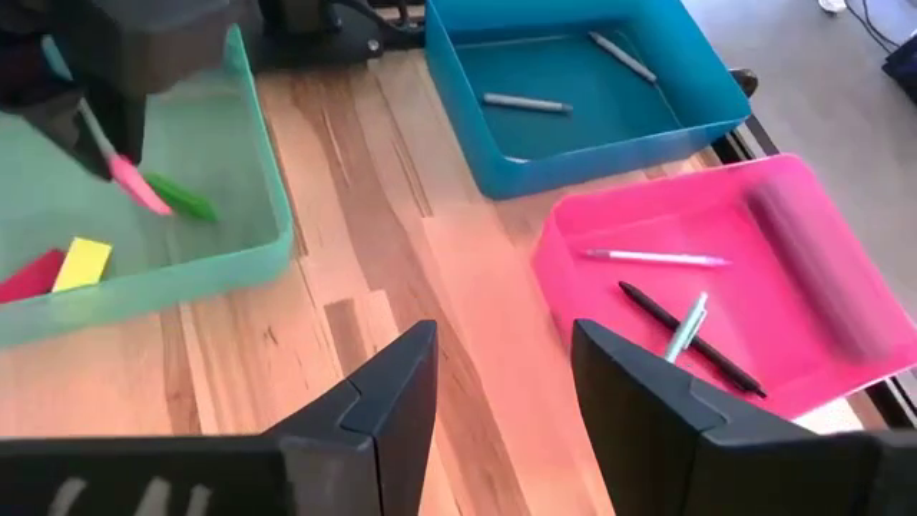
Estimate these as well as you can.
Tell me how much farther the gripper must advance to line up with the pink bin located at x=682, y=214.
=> The approach depth from the fingertips to the pink bin located at x=682, y=214 is about 32.3 cm.
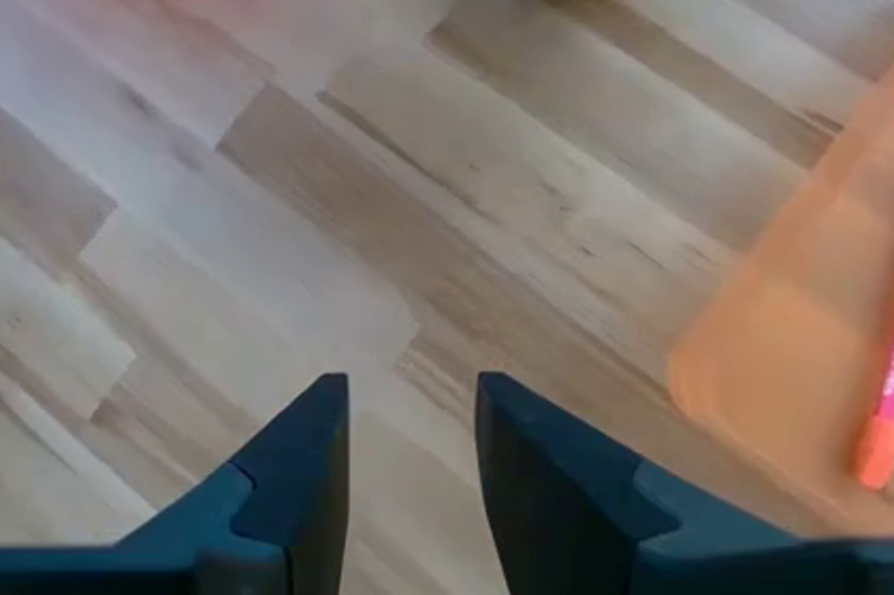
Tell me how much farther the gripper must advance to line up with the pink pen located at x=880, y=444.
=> The approach depth from the fingertips to the pink pen located at x=880, y=444 is about 11.5 cm.
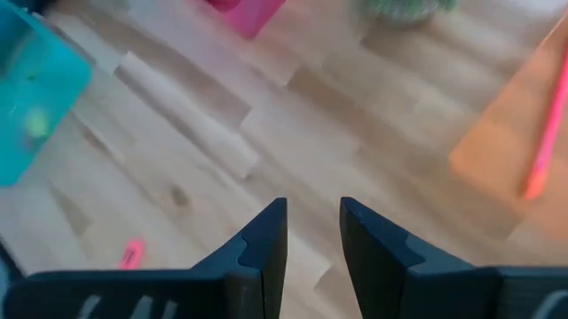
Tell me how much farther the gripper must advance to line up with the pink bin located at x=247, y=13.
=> The approach depth from the fingertips to the pink bin is about 32.9 cm.
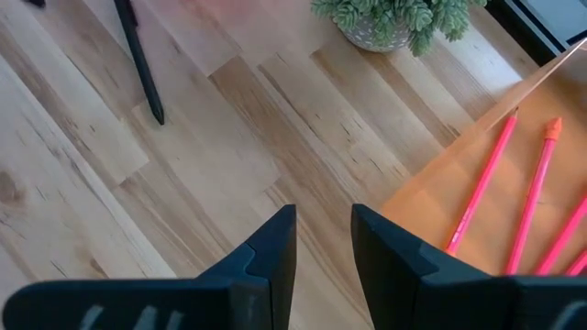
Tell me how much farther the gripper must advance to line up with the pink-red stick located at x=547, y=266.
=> The approach depth from the fingertips to the pink-red stick located at x=547, y=266 is about 13.3 cm.
